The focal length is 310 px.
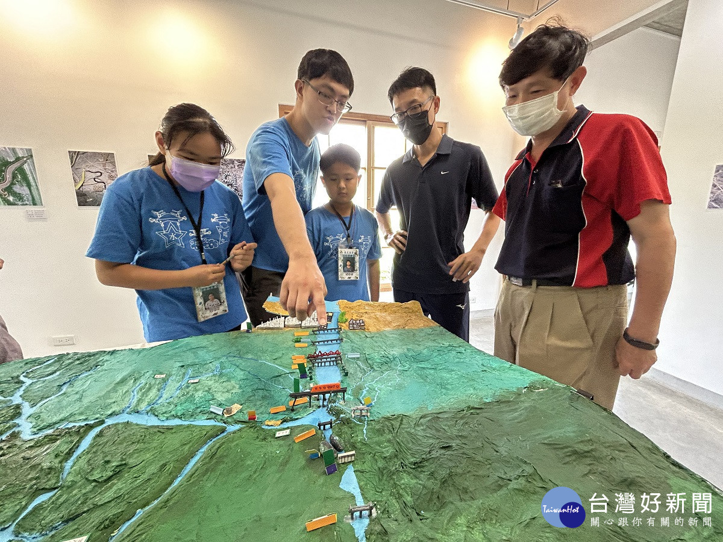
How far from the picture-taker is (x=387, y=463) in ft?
2.15

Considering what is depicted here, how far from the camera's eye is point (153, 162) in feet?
4.17

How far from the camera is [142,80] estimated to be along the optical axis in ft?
8.52

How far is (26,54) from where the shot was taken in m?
2.34

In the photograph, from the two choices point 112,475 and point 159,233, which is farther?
point 159,233

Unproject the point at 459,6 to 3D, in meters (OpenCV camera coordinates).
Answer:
(1.05, -2.84, 3.31)

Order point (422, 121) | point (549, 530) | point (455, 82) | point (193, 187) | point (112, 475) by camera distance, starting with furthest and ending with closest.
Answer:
point (455, 82)
point (422, 121)
point (193, 187)
point (112, 475)
point (549, 530)

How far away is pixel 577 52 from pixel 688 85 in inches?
84.9

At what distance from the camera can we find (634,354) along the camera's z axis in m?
0.99

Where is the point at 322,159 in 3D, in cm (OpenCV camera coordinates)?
(-21, -60, 167)

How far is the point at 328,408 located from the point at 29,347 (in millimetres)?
3399

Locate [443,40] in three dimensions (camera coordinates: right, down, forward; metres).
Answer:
(0.88, -2.49, 3.31)

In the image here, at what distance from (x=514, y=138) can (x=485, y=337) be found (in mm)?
2470

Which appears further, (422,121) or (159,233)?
(422,121)

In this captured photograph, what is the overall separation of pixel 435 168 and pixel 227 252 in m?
1.11

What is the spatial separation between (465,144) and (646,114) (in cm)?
350

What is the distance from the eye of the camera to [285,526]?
1.73 feet

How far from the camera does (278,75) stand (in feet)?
9.46

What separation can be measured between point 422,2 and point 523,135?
3.00 meters

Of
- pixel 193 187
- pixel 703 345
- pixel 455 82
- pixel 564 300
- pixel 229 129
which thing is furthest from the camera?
pixel 455 82

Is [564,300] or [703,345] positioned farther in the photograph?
[703,345]

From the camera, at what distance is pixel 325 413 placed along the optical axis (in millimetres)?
824

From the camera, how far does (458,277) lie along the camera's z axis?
150cm
